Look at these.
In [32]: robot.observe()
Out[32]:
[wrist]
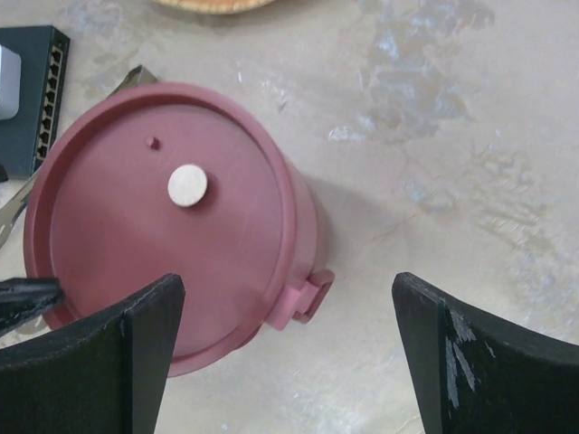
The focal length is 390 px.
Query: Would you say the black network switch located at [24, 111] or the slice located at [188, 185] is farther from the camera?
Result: the black network switch
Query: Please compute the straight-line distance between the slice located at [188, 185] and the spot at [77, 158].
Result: 7.2 centimetres
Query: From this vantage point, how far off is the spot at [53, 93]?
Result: 42.4 centimetres
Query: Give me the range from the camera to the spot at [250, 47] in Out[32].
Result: 39.9 centimetres
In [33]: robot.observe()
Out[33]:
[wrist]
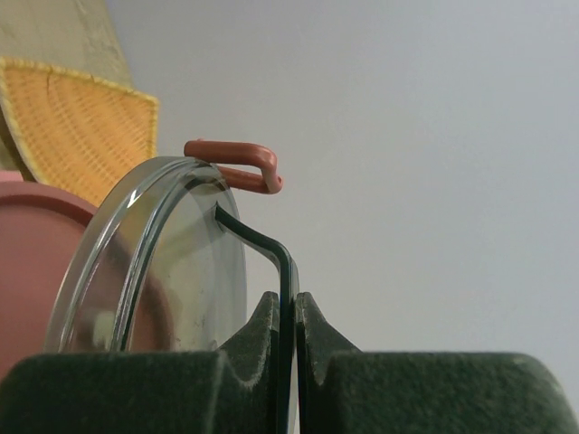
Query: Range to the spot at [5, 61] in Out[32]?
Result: 40.0 centimetres
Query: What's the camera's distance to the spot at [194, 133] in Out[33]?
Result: 64.8 centimetres
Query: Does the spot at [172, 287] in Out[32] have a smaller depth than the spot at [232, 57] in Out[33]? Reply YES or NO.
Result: YES
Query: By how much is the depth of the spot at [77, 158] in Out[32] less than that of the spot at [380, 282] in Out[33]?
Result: 37.8 centimetres
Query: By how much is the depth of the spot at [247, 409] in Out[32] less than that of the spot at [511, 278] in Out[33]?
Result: 23.5 centimetres
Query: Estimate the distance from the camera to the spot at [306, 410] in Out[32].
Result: 32.0 centimetres
